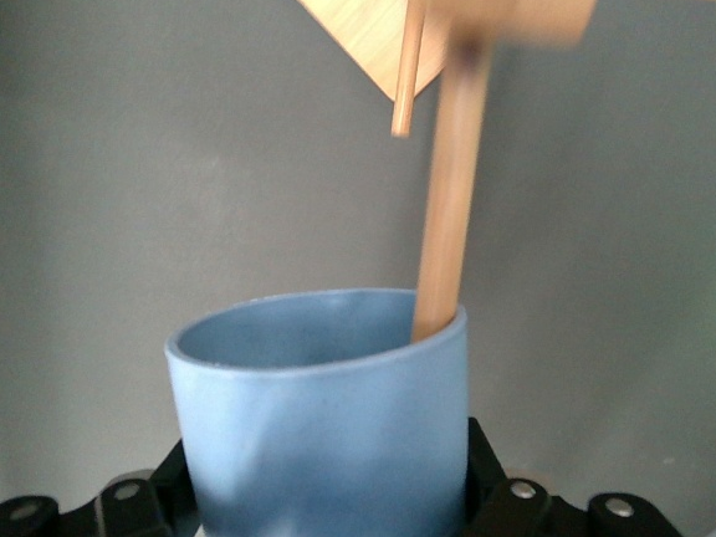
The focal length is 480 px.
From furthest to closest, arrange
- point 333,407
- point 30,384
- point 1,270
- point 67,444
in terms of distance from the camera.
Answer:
point 67,444
point 30,384
point 1,270
point 333,407

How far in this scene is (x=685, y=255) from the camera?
488 millimetres

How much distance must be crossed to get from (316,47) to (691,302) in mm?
472

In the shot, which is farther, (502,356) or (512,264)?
(502,356)

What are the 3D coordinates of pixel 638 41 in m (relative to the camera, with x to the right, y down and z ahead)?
(0.225, -0.182, 0.382)

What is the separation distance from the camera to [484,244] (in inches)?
19.26

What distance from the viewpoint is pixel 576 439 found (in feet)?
2.136

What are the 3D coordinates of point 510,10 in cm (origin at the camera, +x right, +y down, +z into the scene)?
(2.9, -4.8, 9.0)

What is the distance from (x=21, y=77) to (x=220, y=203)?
0.635 feet

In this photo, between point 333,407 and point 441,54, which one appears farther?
point 441,54

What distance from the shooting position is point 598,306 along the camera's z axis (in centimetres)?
52.7

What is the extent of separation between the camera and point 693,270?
0.498m

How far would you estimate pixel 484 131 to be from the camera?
42.6 cm

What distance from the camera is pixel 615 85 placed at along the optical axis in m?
0.401

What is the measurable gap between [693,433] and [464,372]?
699 mm

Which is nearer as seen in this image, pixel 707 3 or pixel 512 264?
pixel 707 3

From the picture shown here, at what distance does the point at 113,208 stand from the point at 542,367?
51.0cm

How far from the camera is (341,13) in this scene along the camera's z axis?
1.209 ft

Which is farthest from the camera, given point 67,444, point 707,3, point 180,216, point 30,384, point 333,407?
point 67,444

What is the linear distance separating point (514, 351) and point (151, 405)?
473 millimetres

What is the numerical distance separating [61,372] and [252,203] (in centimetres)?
36.4

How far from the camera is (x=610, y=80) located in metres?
0.399

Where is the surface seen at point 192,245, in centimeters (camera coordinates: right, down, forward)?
(-17.2, -2.4, 49.8)
